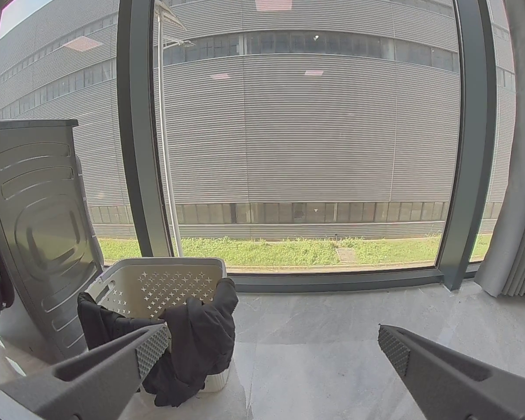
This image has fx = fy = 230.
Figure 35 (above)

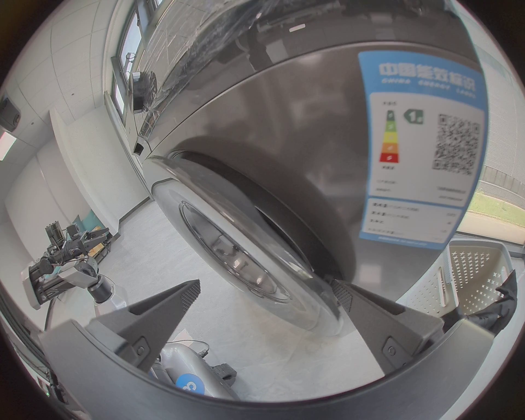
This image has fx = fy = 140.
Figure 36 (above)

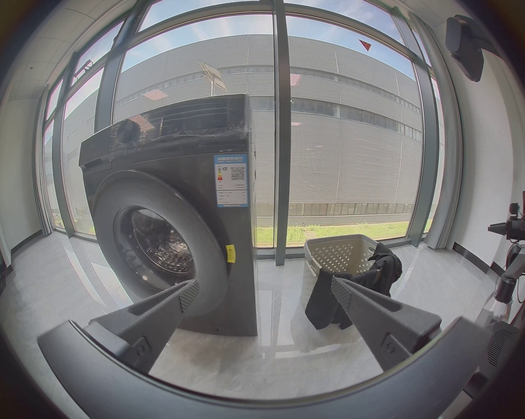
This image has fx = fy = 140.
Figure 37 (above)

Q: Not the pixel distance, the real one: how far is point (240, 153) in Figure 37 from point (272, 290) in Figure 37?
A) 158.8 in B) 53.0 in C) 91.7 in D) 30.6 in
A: D) 30.6 in
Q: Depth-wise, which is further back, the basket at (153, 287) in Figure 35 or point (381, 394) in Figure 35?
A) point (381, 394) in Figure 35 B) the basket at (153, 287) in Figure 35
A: B) the basket at (153, 287) in Figure 35
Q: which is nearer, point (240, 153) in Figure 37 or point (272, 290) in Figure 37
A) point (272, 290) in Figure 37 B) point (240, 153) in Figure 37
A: B) point (240, 153) in Figure 37
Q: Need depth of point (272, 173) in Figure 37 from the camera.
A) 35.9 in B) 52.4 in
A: A) 35.9 in
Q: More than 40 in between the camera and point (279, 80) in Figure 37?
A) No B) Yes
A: A) No
